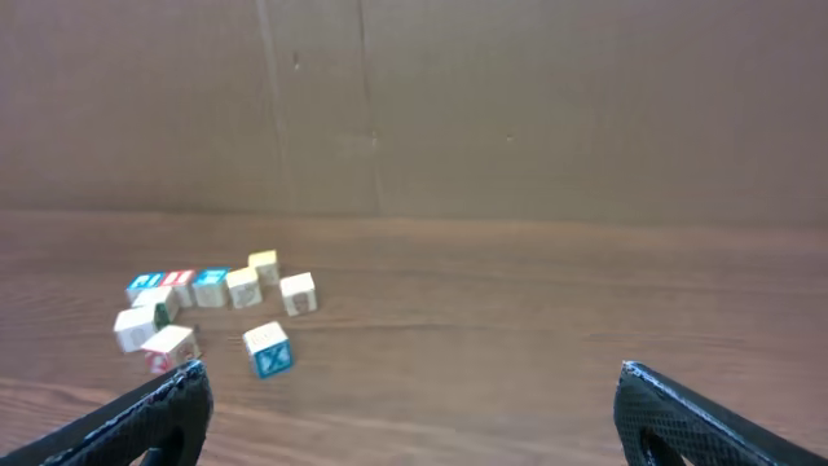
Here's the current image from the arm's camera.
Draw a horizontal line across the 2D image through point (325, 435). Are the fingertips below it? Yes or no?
No.
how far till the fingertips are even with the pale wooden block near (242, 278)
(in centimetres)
31.3 cm.
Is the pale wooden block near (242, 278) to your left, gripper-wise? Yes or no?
Yes.
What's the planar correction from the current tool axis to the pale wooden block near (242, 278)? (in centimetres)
18.2 cm to the left, then 16.1 cm down.
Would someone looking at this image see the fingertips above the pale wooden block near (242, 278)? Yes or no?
No.
